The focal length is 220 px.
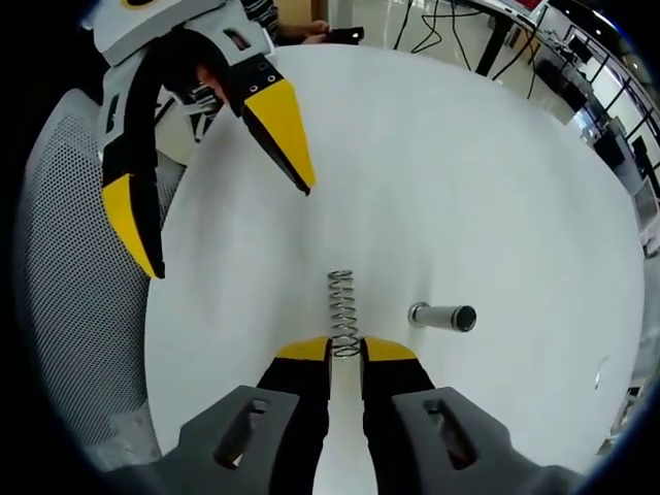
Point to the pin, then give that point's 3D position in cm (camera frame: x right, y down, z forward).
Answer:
[443, 317], at (4.5, 3.1, 8.2)

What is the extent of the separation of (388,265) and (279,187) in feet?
0.318

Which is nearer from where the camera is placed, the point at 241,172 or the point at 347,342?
the point at 347,342

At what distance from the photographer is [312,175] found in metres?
0.081

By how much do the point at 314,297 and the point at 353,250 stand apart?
40 mm

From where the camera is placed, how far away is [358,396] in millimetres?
115

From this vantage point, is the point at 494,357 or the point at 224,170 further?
the point at 224,170

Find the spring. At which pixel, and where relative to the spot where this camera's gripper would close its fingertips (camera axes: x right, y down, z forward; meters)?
(340, 303), offset (-0.003, -0.025, 0.007)

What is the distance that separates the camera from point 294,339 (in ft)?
0.414

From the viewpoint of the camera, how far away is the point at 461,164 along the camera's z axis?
0.534 ft

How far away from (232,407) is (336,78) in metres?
0.285

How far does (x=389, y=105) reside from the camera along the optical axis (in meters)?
0.183

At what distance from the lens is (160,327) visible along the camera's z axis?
4.99 inches

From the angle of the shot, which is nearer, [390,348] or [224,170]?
[390,348]

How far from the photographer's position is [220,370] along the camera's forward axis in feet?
0.389

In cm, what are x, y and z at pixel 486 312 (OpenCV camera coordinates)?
(10.7, 5.0, 12.7)

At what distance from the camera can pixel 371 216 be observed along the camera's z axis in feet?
0.488

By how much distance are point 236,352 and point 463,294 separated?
161 millimetres

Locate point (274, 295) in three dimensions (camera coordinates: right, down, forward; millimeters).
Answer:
(-41, 33, 135)
